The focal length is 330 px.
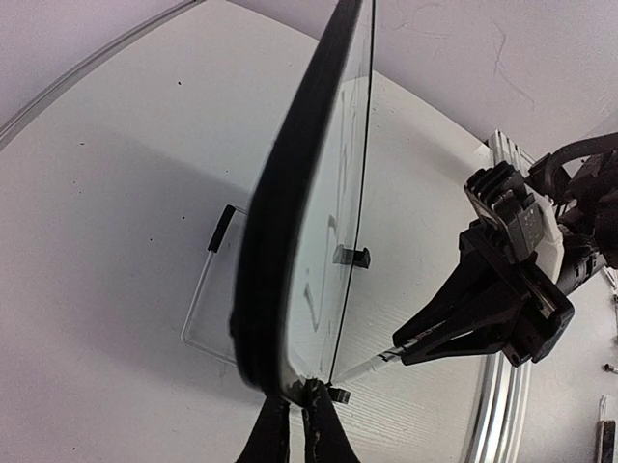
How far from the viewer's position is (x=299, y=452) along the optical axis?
26.4cm

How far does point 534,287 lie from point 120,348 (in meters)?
0.33

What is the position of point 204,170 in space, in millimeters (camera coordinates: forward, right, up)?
(377, -115, 66)

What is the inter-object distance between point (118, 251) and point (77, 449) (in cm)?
20.2

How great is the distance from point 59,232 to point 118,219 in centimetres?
7.0

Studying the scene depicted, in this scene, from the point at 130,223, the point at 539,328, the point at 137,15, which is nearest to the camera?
the point at 539,328

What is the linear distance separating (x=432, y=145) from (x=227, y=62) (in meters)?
0.38

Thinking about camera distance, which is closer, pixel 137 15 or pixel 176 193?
pixel 176 193

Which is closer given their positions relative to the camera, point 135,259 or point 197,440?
point 197,440

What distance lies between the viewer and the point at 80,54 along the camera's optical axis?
1.308ft

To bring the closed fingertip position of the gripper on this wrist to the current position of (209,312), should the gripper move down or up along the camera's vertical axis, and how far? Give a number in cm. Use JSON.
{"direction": "down", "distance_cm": 3.2}

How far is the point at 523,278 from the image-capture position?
0.539 ft

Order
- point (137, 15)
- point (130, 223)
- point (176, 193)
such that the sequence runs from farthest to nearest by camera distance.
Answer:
point (137, 15), point (176, 193), point (130, 223)

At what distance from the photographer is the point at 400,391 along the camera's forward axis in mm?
324

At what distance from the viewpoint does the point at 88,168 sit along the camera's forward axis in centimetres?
32.8

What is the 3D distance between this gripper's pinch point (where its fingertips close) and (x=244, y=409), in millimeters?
220

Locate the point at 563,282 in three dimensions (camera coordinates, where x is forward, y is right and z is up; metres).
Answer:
(0.179, 0.186, -0.040)

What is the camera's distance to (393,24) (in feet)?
1.78

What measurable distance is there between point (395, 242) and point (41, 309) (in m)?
0.42

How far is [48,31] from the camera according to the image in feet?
1.02

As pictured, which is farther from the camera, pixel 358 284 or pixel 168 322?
pixel 358 284

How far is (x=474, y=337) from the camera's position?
7.41 inches

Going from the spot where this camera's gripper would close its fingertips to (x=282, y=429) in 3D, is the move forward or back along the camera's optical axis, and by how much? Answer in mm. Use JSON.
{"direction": "back", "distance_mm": 27}

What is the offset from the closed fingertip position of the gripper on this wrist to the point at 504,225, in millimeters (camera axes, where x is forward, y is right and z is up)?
(36, 92, 52)

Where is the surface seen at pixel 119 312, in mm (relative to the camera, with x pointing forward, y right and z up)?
(275, -173, -83)

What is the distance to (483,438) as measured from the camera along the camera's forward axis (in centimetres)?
31.3

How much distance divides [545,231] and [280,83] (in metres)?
0.45
